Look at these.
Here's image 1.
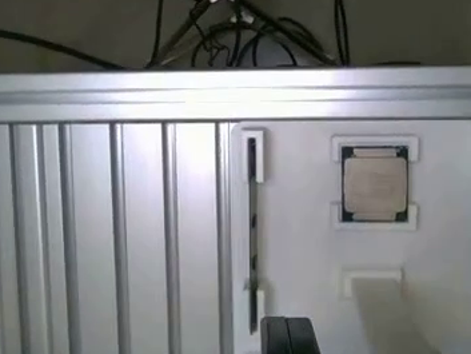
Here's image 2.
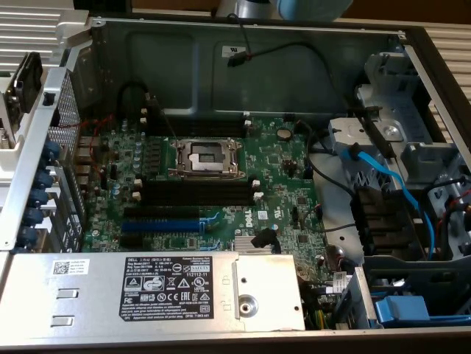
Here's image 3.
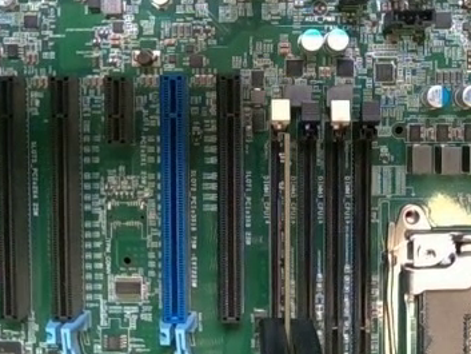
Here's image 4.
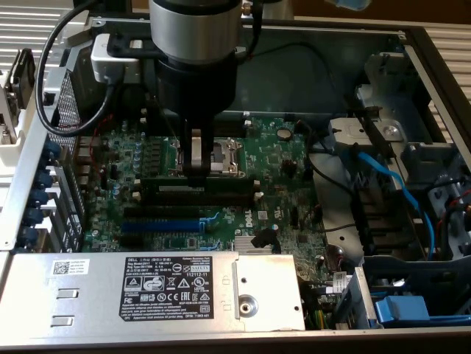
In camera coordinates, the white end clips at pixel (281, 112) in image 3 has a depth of 0.178 metres.
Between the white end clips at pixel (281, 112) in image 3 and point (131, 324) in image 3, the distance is 0.100 metres.
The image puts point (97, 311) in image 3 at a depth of 0.207 metres.
